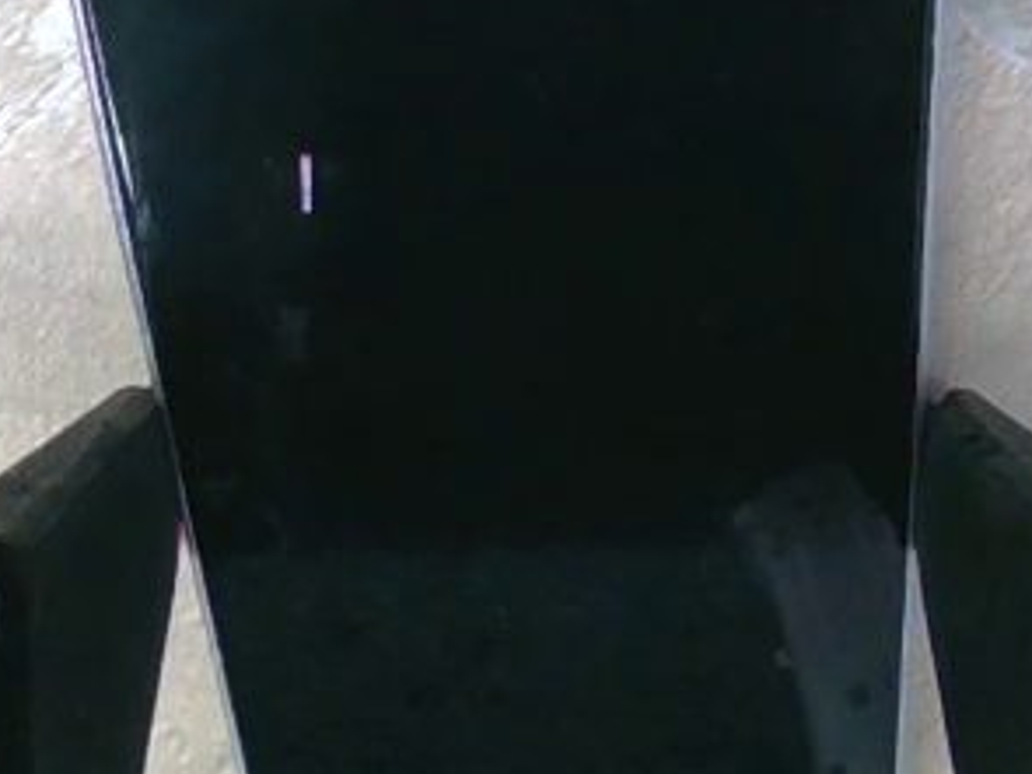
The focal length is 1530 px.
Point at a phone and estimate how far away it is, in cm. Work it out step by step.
Position in the image: (509, 33)
Edge pixels: (132, 267), (926, 232)
Size in the image = sqrt((926 - 132)^2 + (267 - 232)^2) = 795 px
Actual size ≈ 7.2 cm
Depth = focal length * actual size / size in the image = 1530 * 7.2 / 795 = 13.9 cm
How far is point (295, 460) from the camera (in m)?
0.146
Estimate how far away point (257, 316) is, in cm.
14.0
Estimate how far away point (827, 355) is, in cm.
14.1
